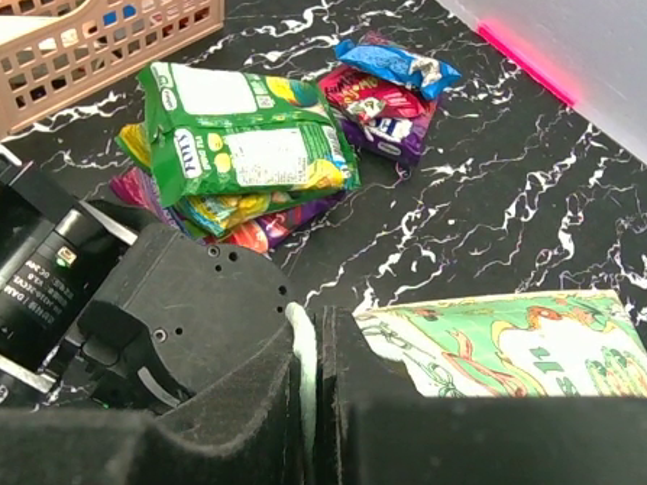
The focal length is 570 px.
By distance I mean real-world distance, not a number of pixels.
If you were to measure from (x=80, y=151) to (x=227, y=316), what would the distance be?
38.6cm

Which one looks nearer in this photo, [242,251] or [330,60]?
[242,251]

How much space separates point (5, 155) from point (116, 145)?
0.31 metres

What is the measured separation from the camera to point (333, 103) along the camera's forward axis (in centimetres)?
55.7

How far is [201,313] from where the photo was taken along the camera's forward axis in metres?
0.19

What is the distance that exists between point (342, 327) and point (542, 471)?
91 mm

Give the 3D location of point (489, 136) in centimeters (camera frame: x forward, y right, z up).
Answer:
(61.8, 18.3, 11.6)

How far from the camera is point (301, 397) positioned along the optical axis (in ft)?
0.35

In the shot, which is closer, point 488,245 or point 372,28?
point 488,245

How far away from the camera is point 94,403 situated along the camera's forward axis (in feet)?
1.34

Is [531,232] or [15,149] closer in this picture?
[15,149]

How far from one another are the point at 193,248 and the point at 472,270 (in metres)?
0.37

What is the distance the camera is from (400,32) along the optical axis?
0.69 meters

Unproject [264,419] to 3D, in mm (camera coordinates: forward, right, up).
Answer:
(74, -8, -23)

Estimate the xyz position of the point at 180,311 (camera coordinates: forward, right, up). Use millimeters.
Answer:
(190, -47, -23)

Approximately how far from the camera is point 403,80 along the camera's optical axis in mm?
546

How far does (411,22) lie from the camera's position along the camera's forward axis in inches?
27.65

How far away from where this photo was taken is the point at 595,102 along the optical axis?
664mm

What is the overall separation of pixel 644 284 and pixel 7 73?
1.989 ft

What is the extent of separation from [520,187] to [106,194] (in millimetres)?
402

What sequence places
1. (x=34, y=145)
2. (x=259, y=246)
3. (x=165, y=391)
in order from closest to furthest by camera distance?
(x=165, y=391)
(x=259, y=246)
(x=34, y=145)

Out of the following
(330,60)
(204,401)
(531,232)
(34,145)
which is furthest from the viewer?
(330,60)

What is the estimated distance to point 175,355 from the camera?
186mm
